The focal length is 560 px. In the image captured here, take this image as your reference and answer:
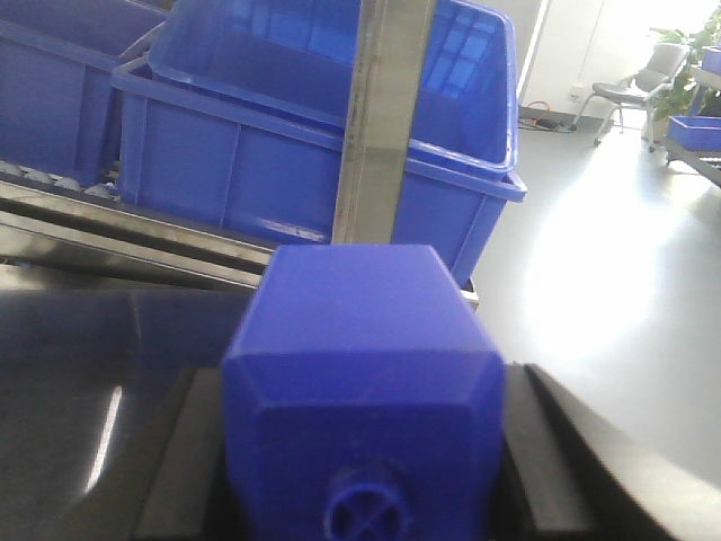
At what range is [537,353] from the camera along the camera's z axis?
1.985 meters

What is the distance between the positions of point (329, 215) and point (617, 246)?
2680mm

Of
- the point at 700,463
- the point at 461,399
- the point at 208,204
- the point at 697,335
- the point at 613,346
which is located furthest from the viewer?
the point at 697,335

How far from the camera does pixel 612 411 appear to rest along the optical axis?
176.9 centimetres

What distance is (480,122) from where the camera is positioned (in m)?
0.788

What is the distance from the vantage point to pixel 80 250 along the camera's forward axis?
622 mm

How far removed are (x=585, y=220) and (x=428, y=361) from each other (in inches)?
134.25

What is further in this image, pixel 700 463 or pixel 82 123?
pixel 700 463

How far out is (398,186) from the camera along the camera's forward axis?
0.563m

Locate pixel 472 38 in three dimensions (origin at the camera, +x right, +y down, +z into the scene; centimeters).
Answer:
(16.9, -32.3, 84.6)

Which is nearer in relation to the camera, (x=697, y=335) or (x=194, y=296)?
(x=194, y=296)

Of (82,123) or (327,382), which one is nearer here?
(327,382)

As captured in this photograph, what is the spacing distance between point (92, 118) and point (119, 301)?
9.42 inches

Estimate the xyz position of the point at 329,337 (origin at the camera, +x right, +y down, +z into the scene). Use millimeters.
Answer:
(-4, 12, 78)

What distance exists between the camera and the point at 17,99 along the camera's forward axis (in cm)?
65.2

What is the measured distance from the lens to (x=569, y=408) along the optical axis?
0.290 feet

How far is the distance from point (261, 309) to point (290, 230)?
597 mm

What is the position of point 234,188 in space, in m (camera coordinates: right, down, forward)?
(-0.146, -0.075, 0.652)

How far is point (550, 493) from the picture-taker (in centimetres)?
7.3

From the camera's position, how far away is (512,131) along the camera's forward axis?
0.664m

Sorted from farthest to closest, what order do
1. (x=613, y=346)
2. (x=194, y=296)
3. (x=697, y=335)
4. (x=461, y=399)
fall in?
(x=697, y=335) > (x=613, y=346) > (x=194, y=296) > (x=461, y=399)

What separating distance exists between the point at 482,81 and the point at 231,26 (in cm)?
38.9
